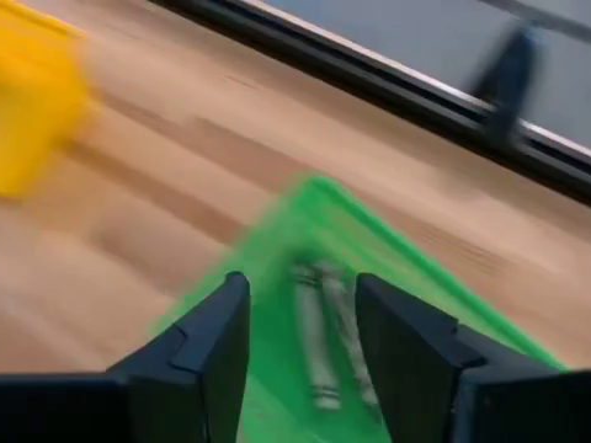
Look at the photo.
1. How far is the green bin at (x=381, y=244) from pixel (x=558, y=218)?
141 millimeters
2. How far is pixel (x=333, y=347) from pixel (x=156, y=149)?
171 millimeters
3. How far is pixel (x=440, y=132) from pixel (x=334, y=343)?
161 millimeters
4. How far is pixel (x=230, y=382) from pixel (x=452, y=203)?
224 millimeters
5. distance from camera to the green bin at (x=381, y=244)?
202 millimeters
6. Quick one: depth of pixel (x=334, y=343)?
225 millimeters
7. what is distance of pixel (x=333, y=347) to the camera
225 millimeters
